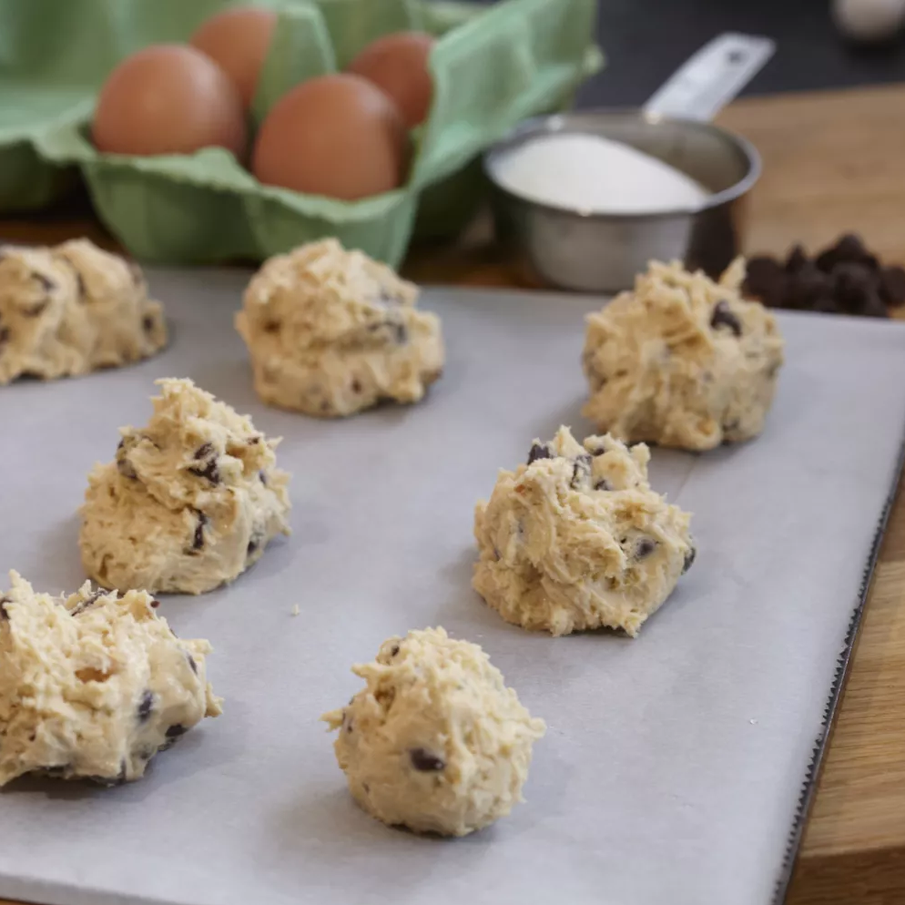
Prompt: Is the ball of cookie dough seen at 79,689 nearer to the camera than the brown egg seen at 333,139, or the other way round? Reply in plain English.
Response: Should be the ball of cookie dough.

Prompt: How far off is point 578,551 from whoever took this picture? Reply in plain English.
Response: I'd say 53.4 cm.

Prompt: How far away from the viewer does point 315,391 sit? Reply in plain English.
Response: Estimated at 62.4 cm.

Prompt: distance camera point 106,522
Reply in plain English.
Response: Its depth is about 56.1 cm.

Prompt: Tell me how far it is between the ball of cookie dough seen at 79,689 and point 578,551. Reply in plain English.
Response: ~12.5 cm

